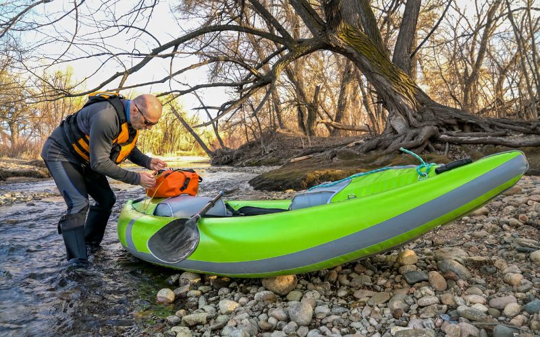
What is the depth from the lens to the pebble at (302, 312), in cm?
203.1
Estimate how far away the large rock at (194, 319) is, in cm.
214.3
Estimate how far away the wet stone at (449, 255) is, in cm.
253.1
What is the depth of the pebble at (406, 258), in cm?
249.2
